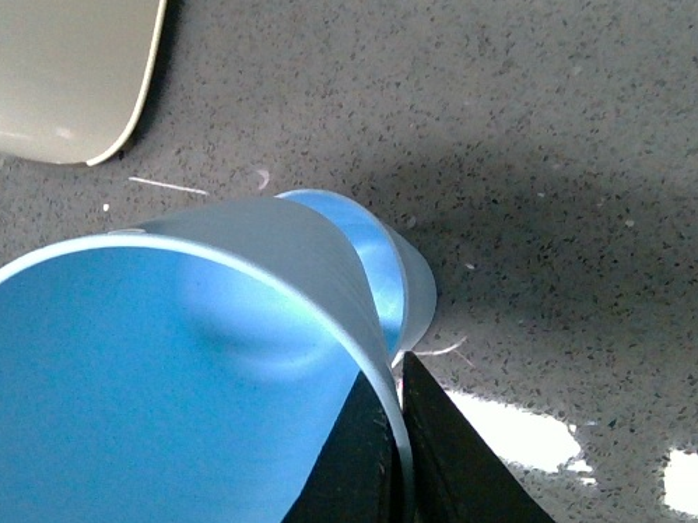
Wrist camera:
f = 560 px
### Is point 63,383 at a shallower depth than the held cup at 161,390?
yep

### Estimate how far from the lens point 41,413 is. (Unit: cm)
around 11.1 cm

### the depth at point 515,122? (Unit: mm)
around 249 mm

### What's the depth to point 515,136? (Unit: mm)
around 249 mm

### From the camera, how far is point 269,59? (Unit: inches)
around 12.0 in

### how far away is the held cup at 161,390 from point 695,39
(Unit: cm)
around 23.8 cm

